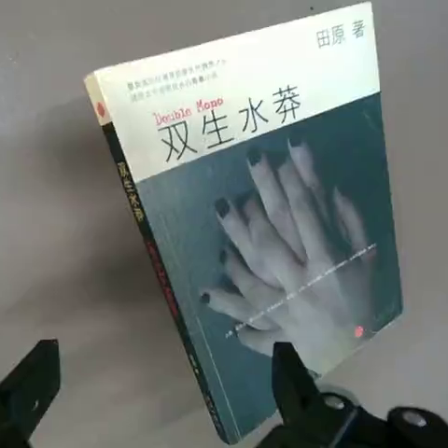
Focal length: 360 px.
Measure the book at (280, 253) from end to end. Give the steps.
True span ≈ 19.9 cm
Opposite edges: (226, 38), (310, 370)
Apparent span = √((310 - 226)² + (370 - 38)²) = 342 px
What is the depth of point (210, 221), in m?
0.185
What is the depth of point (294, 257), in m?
0.213
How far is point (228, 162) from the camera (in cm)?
18.5
